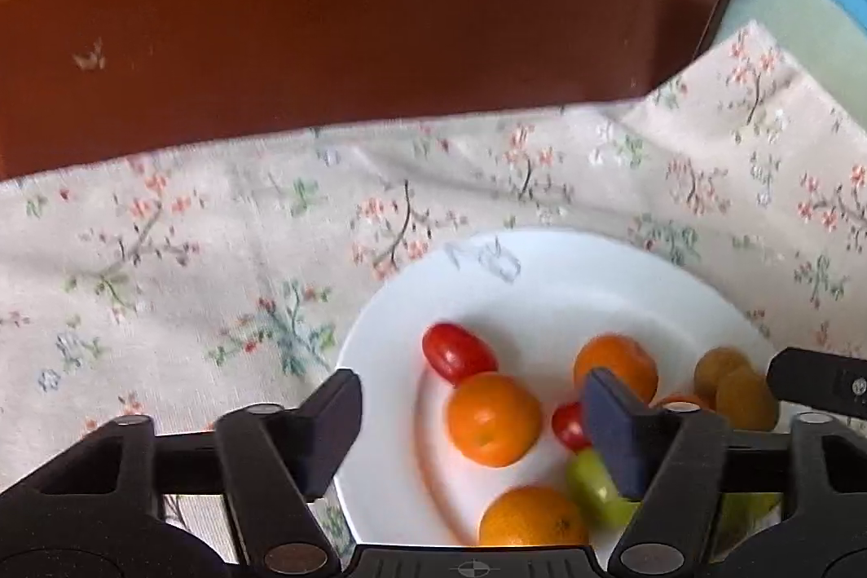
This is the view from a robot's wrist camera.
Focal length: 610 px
Question: Which is farther from the spot the photo was taken from, the white plate @ <535, 295> or the orange @ <495, 416>?
Answer: That would be the white plate.

Question: Please work out how wide the orange @ <495, 416> is. Measure in cm. No need to be exact.
Answer: Approximately 3 cm.

